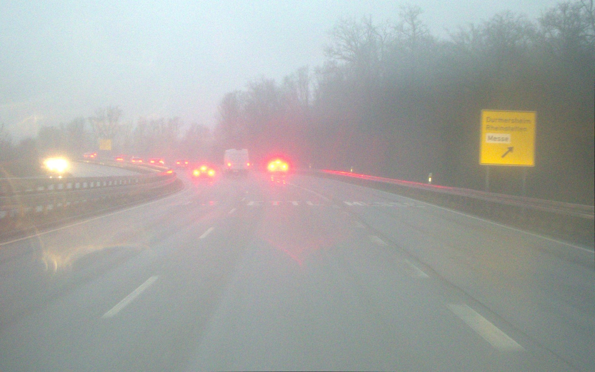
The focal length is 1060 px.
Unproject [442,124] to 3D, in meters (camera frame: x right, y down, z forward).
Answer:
(6.06, -2.37, 43.89)

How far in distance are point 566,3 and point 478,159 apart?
7.12 meters

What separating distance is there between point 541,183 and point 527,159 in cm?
116

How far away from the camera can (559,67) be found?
141ft

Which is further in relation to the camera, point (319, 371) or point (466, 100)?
point (466, 100)

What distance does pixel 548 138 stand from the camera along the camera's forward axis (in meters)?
43.3

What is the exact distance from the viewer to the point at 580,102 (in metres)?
42.9

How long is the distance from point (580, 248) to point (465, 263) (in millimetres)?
4630

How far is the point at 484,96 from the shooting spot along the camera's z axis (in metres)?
43.6

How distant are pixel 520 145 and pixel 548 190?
2.18m

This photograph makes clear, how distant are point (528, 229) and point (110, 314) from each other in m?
34.4

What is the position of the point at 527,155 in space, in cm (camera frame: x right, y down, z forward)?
(949, -108, 4344)

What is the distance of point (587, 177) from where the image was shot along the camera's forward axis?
141 feet

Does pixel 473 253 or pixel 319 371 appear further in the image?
pixel 473 253

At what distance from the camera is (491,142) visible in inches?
1712

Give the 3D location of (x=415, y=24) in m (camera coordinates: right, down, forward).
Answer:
(4.91, -6.42, 43.49)

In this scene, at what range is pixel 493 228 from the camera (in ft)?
143

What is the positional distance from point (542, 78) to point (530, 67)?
2.13 feet

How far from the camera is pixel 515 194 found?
43.5 meters

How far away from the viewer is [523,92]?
43347mm

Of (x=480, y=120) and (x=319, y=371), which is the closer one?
(x=319, y=371)
